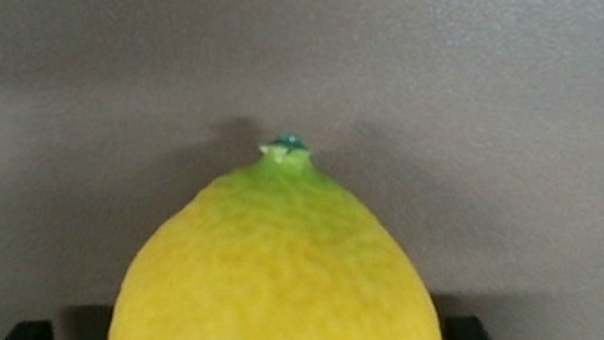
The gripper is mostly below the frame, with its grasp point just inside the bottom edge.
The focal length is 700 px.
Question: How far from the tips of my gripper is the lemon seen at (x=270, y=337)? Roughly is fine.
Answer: Around 3 in to the lemon seen at (x=270, y=337).

